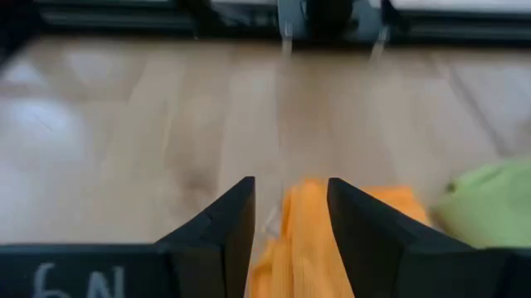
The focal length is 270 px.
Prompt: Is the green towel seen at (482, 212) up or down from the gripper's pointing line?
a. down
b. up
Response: a.

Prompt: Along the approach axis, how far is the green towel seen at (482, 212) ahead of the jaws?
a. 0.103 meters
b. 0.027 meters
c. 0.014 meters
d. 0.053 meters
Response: d.

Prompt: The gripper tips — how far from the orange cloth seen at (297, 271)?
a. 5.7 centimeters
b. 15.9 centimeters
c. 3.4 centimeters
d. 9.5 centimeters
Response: a.

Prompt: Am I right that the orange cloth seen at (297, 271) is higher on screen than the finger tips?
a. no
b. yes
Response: a.

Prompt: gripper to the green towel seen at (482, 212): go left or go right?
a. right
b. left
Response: a.

